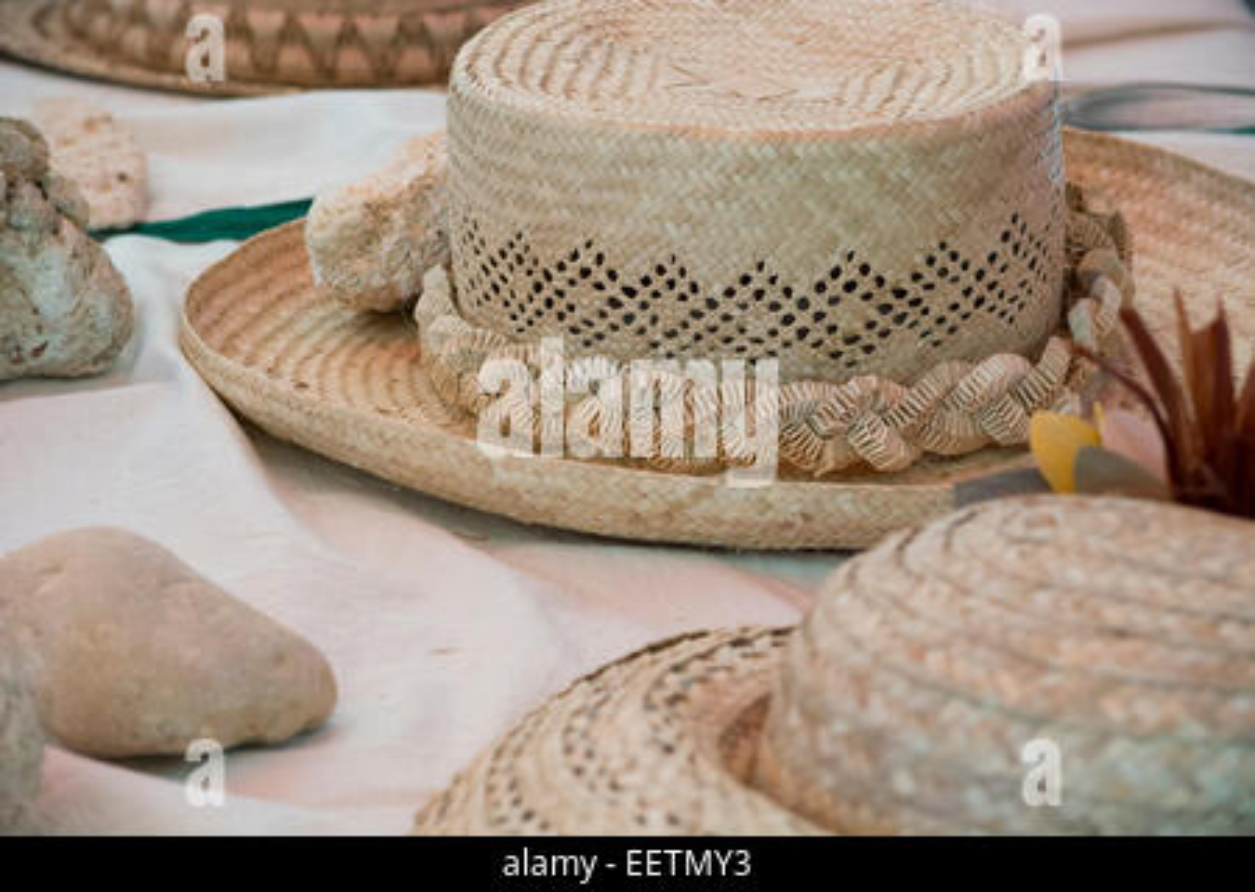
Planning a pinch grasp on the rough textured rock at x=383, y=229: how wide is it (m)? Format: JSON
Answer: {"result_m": 0.043}
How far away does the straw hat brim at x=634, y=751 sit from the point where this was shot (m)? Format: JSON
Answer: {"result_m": 0.618}
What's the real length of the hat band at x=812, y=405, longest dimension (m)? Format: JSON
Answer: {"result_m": 0.193}
